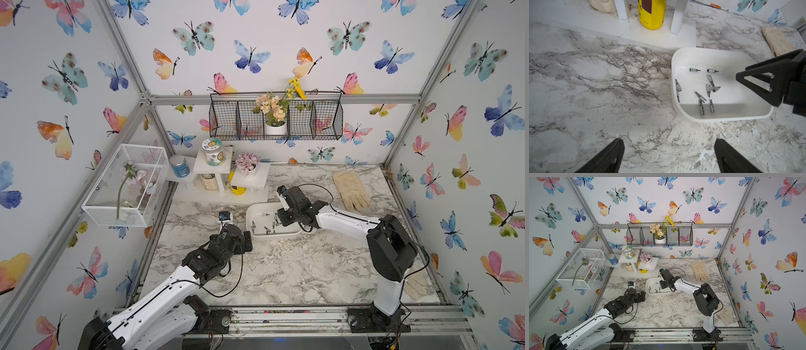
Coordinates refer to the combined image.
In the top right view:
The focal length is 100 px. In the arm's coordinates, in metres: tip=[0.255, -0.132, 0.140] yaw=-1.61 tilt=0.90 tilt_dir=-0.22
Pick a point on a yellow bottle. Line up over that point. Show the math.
Yellow bottle: pixel (652, 13)
Going straight down, the gripper lands at: (655, 138)
Offset right in the image: about -0.032 m
Offset up in the image: about 0.268 m
Image right, in the arm's axes = (cos(yaw), sin(yaw)) = (cos(-1.61), sin(-1.61)) = (-0.039, -0.999)
Image up, in the arm's axes = (-sin(yaw), cos(yaw)) = (0.999, -0.039)
Move = offset right * image right + offset up * image up = -0.032 * (-0.039, -0.999) + 0.268 * (0.999, -0.039) = (0.269, 0.022) m
New position = tip + move = (0.255, -0.132) + (0.269, 0.022) = (0.524, -0.110) m
Distance to move = sqrt(0.269^2 + 0.022^2) = 0.270 m
Lined up already (within 0.02 m)? 0.270 >= 0.02, so no
